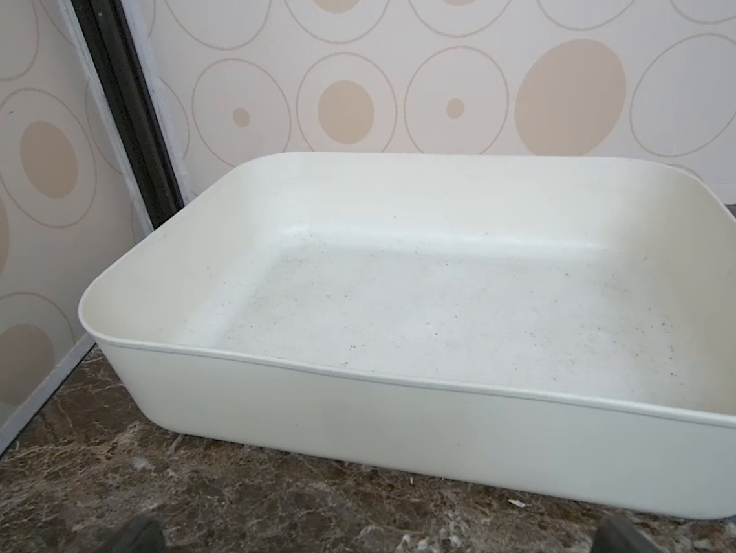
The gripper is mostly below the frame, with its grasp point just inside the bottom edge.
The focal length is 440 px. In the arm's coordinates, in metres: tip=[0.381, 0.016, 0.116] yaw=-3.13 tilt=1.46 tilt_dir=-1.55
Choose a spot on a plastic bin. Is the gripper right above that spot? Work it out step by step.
Plastic bin: at (433, 436)
Going straight down, the gripper lands: below the image
Error right in the image ≈ 0.023 m
Error up in the image ≈ 0.079 m
Image right, in the arm's axes = (cos(yaw), sin(yaw)) = (cos(-3.13), sin(-3.13)) = (-1.000, -0.012)
Image up, in the arm's axes = (-sin(yaw), cos(yaw)) = (0.012, -1.000)
Move = error right × image right + error up × image up = 0.023 × (-1.000, -0.012) + 0.079 × (0.012, -1.000) = (-0.022, -0.079) m
Target = tip + move = (0.381, 0.016) + (-0.022, -0.079) = (0.359, -0.063) m
Length of the move = √((-0.022)² + (-0.079)²) = 0.082 m
Lined up (within 0.02 m)? 0.082 ≥ 0.02, so no
